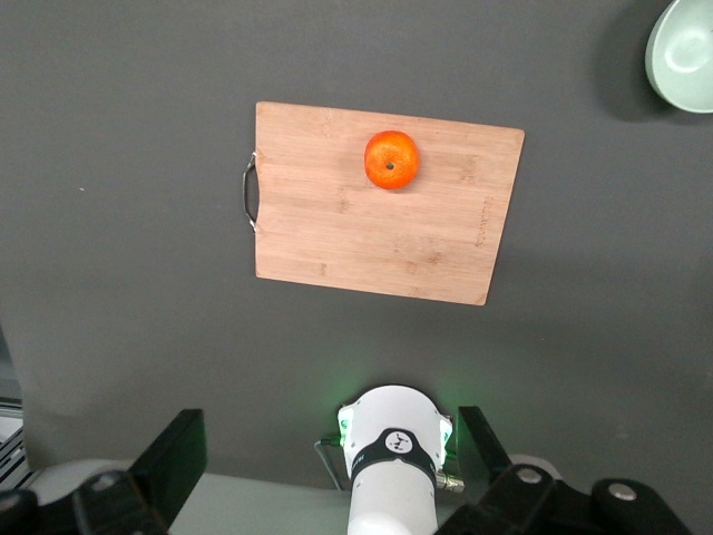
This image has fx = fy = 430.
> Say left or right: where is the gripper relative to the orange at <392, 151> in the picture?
Left
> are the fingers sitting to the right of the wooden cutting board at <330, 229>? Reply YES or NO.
YES
